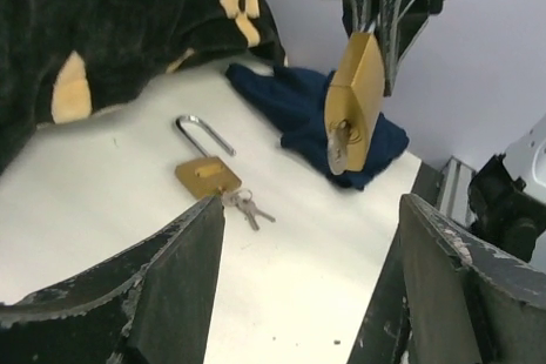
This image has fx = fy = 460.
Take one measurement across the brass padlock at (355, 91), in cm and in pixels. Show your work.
Actual size ≈ 6.2 cm
Edges: (338, 174), (368, 32)
Size in the image = √((368 − 338)² + (174 − 32)²) = 145 px
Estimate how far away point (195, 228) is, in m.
0.11
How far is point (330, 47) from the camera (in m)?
0.82
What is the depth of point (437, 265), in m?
0.10
